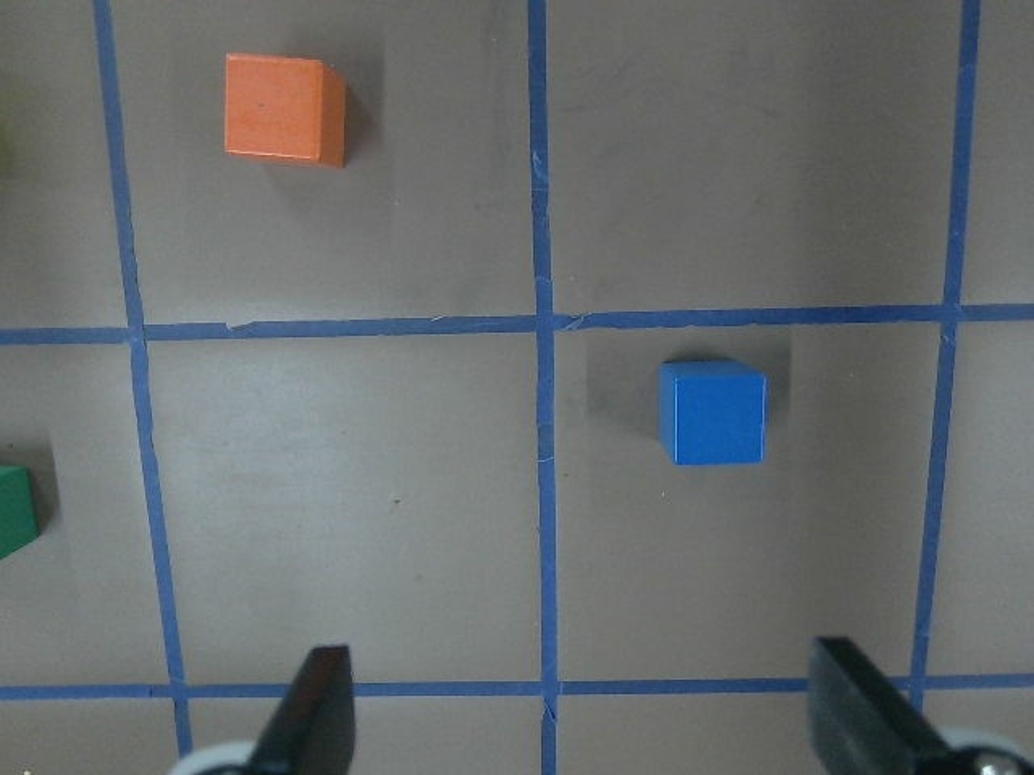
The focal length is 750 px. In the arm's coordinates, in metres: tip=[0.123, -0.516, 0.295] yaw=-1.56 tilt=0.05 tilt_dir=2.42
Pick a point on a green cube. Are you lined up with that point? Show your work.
Green cube: pixel (20, 532)
Going straight down, the gripper lands at: (557, 420)
Offset right in the image ≈ -0.331 m
Offset up in the image ≈ -0.064 m
Image right, in the arm's axes = (cos(yaw), sin(yaw)) = (cos(-1.56), sin(-1.56)) = (0.011, -1.000)
Image up, in the arm's axes = (-sin(yaw), cos(yaw)) = (1.000, 0.011)
Move = offset right × image right + offset up × image up = -0.331 × (0.011, -1.000) + (-0.064) × (1.000, 0.011) = (-0.068, 0.330) m
New position = tip + move = (0.123, -0.516) + (-0.068, 0.330) = (0.055, -0.186) m
Length of the move = √((-0.068)² + 0.330²) = 0.337 m
Lined up (within 0.02 m)? 0.337 ≥ 0.02, so no
